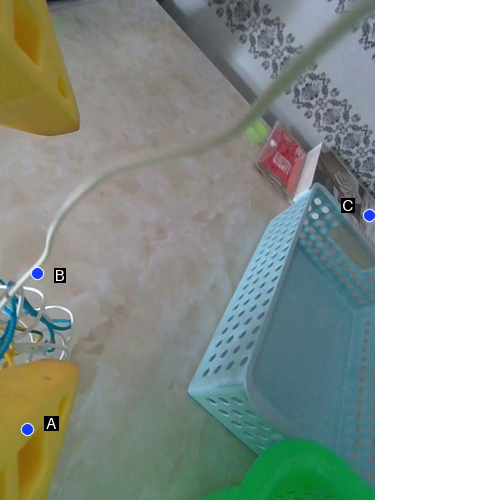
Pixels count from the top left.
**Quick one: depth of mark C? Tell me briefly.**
Somewhere near 578mm.

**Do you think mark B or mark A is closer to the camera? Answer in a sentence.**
That would be mark A.

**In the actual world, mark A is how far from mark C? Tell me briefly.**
631mm or so.

